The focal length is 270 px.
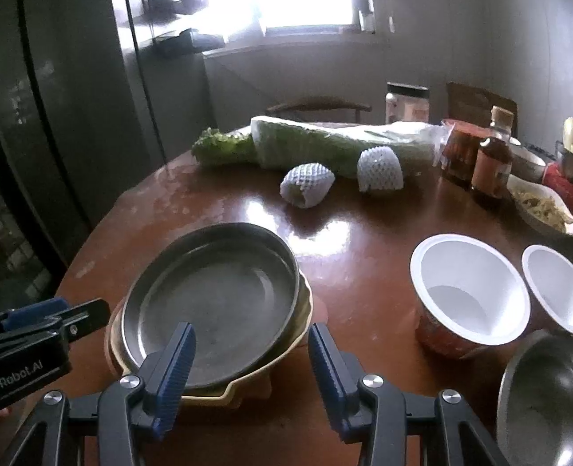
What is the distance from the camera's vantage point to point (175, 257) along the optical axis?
225mm

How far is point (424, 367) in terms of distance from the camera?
0.170m

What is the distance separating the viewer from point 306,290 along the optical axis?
0.167 m

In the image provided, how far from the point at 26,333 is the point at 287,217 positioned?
0.952 ft

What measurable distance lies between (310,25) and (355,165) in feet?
3.882

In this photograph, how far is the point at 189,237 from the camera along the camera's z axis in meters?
0.227

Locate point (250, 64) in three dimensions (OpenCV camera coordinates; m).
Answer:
(-0.154, -0.842, 1.169)

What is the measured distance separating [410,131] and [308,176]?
0.194 m

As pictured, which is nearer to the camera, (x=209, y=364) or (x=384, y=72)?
(x=209, y=364)

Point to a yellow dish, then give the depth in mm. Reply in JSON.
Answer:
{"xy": [299, 322], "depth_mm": 153}

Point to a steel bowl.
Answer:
(548, 406)

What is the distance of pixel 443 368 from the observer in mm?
166

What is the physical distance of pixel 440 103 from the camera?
1.148 meters

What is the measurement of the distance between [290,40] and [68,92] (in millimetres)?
1001

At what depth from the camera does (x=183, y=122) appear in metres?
1.001

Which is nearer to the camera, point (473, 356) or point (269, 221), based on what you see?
point (473, 356)

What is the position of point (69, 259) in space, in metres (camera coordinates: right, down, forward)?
(-1.255, 0.126, 1.226)

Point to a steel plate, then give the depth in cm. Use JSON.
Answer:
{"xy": [214, 295], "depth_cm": 19.8}

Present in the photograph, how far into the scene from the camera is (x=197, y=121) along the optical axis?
112.5 centimetres

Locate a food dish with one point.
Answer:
(543, 210)

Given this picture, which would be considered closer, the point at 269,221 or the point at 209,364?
the point at 209,364
